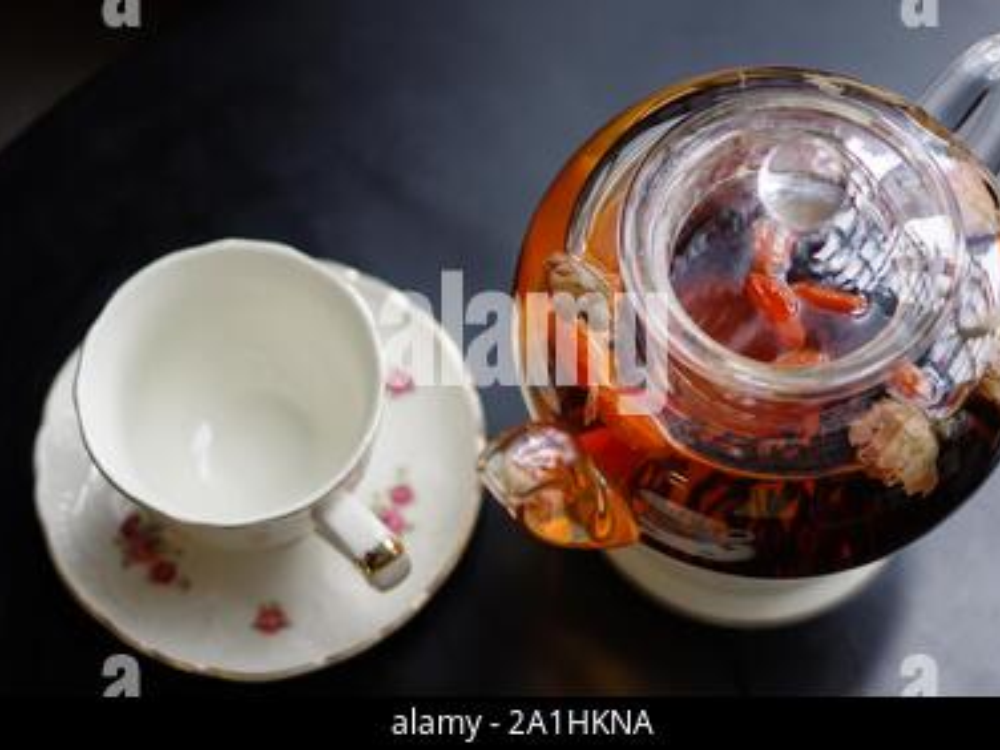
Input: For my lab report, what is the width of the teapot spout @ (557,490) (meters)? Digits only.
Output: 0.025
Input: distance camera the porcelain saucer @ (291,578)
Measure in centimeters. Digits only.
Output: 73.9
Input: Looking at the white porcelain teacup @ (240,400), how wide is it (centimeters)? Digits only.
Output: 8.9
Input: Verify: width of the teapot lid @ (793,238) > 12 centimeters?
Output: No
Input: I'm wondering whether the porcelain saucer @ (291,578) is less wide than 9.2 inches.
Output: Yes
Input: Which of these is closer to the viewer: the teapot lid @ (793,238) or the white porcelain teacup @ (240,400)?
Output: teapot lid
